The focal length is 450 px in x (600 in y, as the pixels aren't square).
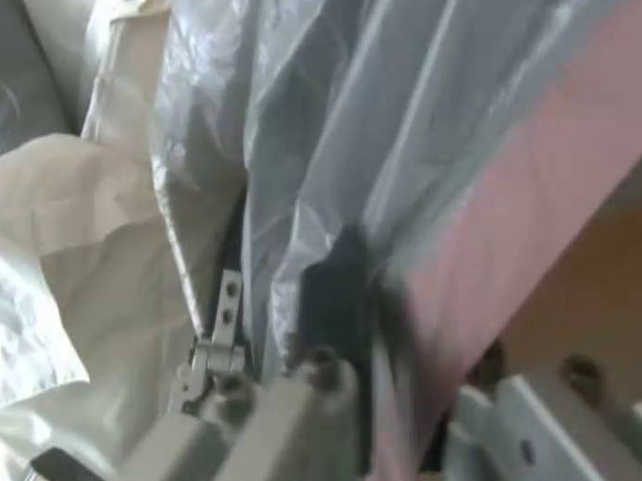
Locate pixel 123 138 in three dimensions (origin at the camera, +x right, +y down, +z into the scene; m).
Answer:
(-0.248, -0.097, 0.571)

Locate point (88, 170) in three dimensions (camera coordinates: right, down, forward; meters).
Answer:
(-0.242, -0.055, 0.473)

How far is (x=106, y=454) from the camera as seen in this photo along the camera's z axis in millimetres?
464

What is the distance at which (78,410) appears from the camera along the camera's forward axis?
0.460m

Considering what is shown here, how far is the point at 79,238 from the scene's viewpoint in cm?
44.6

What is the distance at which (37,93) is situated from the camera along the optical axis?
0.629 meters

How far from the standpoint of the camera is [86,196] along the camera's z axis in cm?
46.3

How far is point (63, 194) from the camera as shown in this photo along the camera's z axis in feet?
1.465

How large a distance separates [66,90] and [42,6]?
9.1 centimetres

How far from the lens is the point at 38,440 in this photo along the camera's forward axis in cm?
45.6

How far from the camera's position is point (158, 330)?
0.513 metres

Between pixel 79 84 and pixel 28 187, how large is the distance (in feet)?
0.998

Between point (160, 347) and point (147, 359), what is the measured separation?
0.057 feet

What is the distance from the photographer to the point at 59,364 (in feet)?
1.357

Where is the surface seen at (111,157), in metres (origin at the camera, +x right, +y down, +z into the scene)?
(-0.230, -0.068, 0.498)
